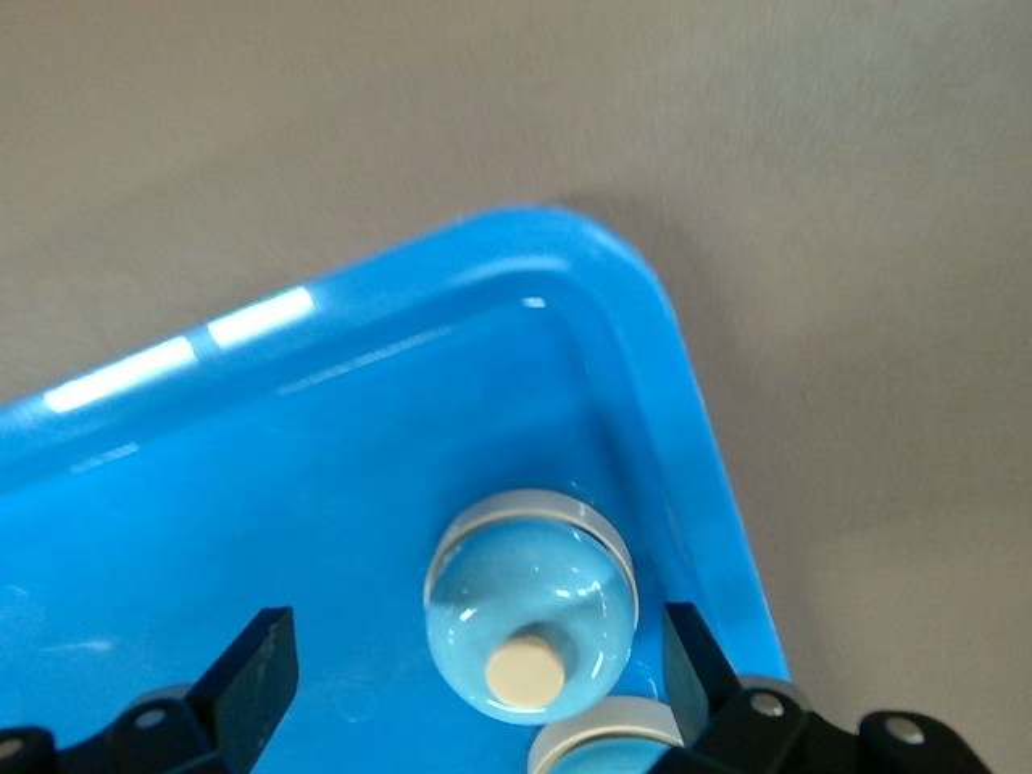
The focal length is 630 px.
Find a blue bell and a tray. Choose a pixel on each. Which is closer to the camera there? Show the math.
Blue bell: pixel (531, 620), depth ≈ 15.8 cm
Tray: pixel (324, 534), depth ≈ 19.9 cm
Compare the depths: 15.8 < 19.9
Closer: blue bell
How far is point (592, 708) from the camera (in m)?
0.20
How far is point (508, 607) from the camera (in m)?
0.16
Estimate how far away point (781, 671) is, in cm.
16.7
